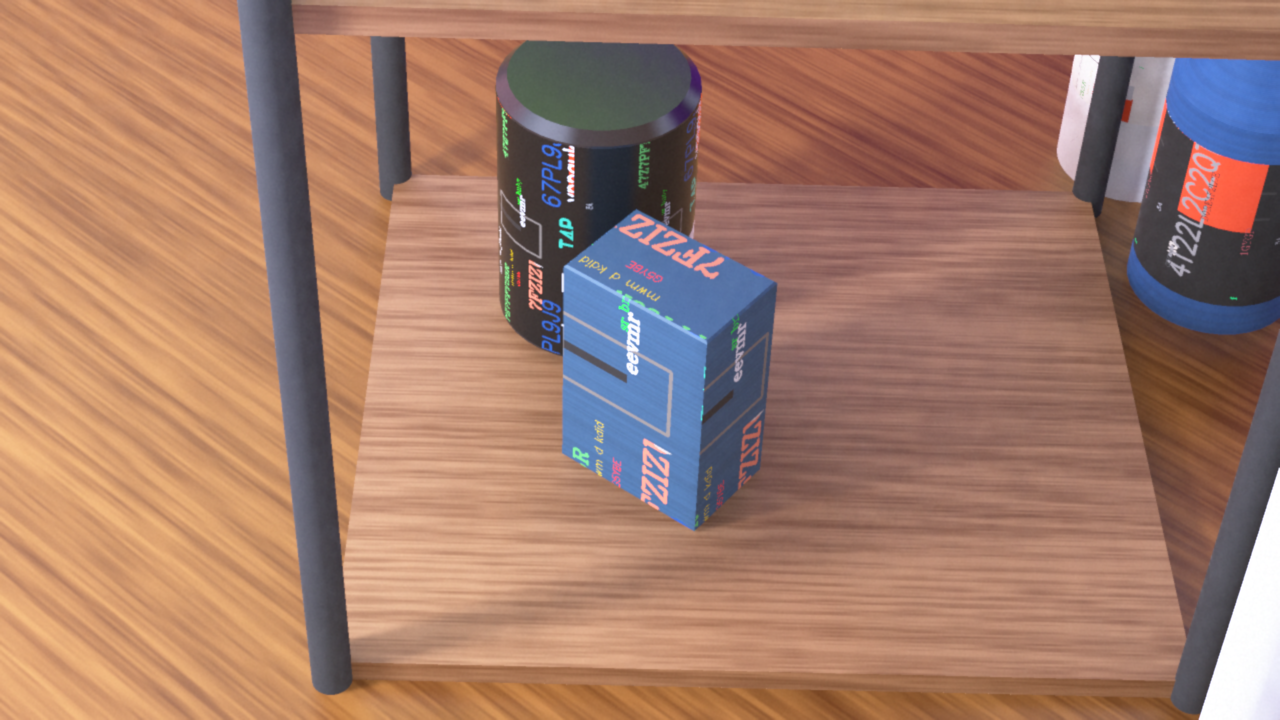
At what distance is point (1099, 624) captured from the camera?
2.553ft

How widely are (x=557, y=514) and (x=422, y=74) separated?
28.0 centimetres

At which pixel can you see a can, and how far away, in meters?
[586, 161], 0.795 meters

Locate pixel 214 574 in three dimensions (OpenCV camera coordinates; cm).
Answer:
(-14.8, 7.5, 79.5)

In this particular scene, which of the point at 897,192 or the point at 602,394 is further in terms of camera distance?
the point at 897,192

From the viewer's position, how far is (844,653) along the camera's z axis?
76.6 centimetres

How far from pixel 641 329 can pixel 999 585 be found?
0.510 ft

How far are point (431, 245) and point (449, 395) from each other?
87 mm

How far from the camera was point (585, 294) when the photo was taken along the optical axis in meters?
0.768

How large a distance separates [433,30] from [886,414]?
321 millimetres

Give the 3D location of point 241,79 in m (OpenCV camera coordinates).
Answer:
(-0.176, -0.124, 1.004)

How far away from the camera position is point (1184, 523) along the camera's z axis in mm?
826

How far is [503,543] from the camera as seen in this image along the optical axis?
0.797m

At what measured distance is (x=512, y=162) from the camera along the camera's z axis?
815 mm

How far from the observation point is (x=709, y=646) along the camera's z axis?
766mm

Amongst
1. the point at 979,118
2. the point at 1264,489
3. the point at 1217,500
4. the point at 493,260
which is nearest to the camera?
the point at 1264,489

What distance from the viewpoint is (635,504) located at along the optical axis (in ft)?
2.666

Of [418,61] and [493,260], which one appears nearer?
[493,260]
